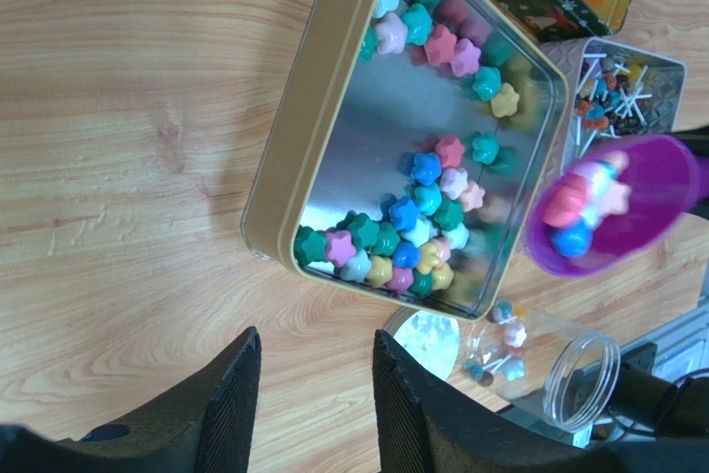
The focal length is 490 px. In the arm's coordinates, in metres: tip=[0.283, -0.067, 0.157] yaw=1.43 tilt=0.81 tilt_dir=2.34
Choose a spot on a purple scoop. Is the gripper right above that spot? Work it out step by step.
Purple scoop: at (661, 175)
Going straight down, the gripper lands at: (172, 247)
Gap right in the image: about 0.212 m
Gap up in the image: about 0.042 m
Image right, in the arm's axes = (cos(yaw), sin(yaw)) = (cos(1.43), sin(1.43)) = (0.140, 0.990)
Image up, in the arm's axes = (-sin(yaw), cos(yaw)) = (-0.990, 0.140)
Move = gap right * image right + gap up * image up = 0.212 * (0.140, 0.990) + 0.042 * (-0.990, 0.140) = (-0.012, 0.216) m
New position = tip + move = (0.283, -0.067) + (-0.012, 0.216) = (0.271, 0.149) m
Length of the move = sqrt((-0.012)^2 + 0.216^2) = 0.216 m
Lined up (within 0.02 m)? 0.216 >= 0.02, so no
